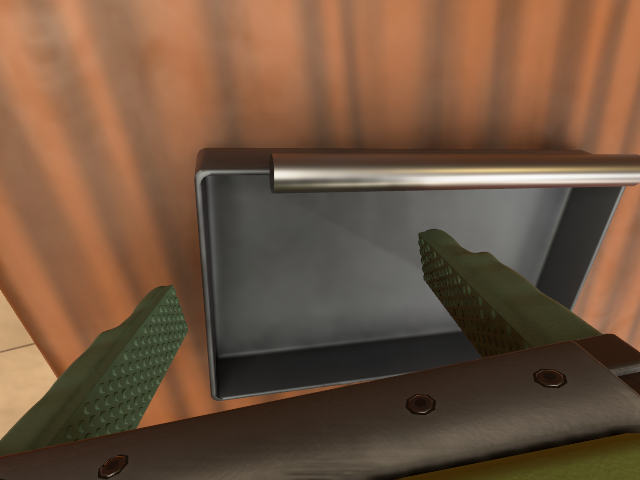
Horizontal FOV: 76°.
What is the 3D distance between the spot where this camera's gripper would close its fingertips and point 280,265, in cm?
4.4

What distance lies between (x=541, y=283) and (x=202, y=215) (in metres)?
0.227

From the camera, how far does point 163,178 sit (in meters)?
0.194

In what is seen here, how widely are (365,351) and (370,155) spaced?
0.459 feet

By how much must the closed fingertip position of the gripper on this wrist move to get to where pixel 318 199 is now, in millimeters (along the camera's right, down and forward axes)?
(8, -40, 28)

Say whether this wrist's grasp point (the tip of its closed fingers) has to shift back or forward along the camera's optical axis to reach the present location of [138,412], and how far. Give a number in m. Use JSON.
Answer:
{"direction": "back", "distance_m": 0.052}

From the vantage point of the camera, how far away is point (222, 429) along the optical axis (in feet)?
0.226

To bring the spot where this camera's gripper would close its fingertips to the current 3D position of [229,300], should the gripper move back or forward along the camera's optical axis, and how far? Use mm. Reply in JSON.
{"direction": "forward", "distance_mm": 44}

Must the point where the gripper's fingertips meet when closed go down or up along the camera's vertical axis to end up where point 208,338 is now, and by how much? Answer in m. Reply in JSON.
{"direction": "down", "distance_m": 0.029}

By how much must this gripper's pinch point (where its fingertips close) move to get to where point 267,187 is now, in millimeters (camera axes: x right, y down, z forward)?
(-17, -45, 19)

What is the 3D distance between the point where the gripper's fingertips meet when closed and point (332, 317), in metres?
0.075

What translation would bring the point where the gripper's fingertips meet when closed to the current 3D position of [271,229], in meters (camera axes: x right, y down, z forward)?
(-0.017, -0.025, 0.030)

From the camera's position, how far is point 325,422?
0.065 m

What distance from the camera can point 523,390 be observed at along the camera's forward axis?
0.063 metres

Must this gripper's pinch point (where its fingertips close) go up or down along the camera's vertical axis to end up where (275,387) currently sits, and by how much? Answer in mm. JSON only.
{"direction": "down", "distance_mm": 63}

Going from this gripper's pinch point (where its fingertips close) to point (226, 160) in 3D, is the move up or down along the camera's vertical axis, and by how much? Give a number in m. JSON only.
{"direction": "up", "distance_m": 0.053}

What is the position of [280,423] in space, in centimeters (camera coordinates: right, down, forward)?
(-0.7, 3.0, 6.7)

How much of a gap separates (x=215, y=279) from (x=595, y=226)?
21.6 centimetres

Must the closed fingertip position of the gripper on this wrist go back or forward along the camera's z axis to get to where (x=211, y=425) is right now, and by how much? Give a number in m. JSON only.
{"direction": "back", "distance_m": 0.114}

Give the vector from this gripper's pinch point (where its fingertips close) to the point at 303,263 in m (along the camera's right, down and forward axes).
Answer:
(0.000, -0.006, 0.044)
